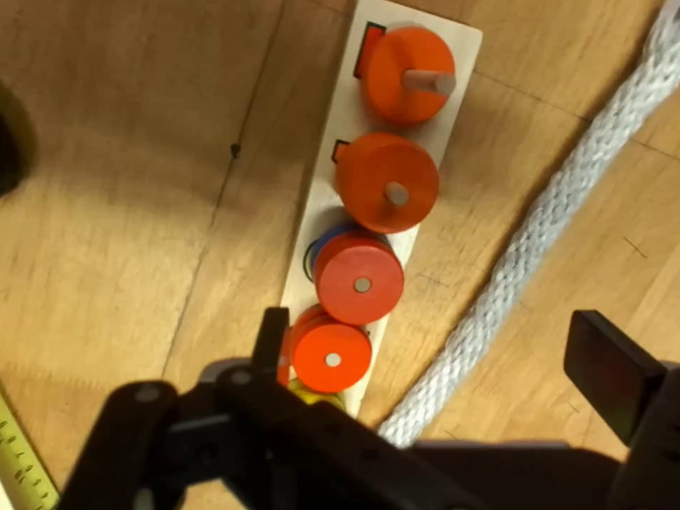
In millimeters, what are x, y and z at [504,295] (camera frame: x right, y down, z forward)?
(79, 20, 251)

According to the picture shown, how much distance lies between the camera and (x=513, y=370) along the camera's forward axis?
0.936 ft

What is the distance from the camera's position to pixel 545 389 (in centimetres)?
29.3

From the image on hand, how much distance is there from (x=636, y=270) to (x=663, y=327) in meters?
0.043

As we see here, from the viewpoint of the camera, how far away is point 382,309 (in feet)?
0.705

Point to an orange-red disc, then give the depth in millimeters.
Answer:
(360, 279), 208 millimeters

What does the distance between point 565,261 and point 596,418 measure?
0.107 m

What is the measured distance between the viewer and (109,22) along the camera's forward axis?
0.658ft

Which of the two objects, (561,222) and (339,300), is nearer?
(339,300)

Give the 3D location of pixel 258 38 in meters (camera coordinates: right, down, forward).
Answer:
(-0.033, -0.087, 0.209)

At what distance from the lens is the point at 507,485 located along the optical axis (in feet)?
0.283

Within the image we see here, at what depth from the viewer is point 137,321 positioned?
0.249 m

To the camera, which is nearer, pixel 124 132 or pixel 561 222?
pixel 124 132

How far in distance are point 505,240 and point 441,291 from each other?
40mm

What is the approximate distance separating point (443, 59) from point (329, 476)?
168 mm

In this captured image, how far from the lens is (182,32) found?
0.673 feet

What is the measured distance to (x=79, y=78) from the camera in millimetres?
207

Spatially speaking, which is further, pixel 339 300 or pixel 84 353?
pixel 84 353

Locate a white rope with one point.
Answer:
(535, 227)
